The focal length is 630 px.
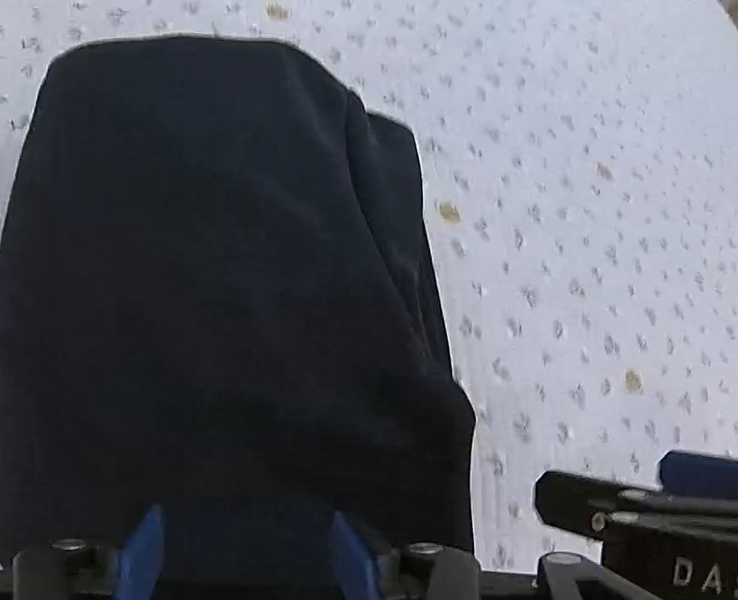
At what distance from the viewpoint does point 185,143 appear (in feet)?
1.12

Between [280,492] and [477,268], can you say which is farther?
[477,268]

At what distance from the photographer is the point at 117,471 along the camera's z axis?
262 millimetres

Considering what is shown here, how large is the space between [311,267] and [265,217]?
0.04m

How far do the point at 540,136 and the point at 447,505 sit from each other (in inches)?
16.33

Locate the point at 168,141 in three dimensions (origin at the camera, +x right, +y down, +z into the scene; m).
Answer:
(-0.110, -0.092, 0.339)

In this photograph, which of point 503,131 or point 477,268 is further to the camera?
point 503,131

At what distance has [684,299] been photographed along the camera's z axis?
60.7 centimetres

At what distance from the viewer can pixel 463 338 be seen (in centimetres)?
45.6

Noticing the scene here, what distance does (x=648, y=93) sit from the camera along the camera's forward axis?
77.5 cm

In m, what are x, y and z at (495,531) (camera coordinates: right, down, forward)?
(0.089, 0.152, 0.401)

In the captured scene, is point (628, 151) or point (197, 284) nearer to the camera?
point (197, 284)

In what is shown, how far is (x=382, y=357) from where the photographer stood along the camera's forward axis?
330 mm

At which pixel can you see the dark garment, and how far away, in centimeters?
[218,309], 30.6 centimeters

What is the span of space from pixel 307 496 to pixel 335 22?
439 millimetres

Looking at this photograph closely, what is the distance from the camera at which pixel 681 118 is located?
2.610ft

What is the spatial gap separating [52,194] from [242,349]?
0.13 metres

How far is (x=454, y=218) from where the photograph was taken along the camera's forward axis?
1.650 ft
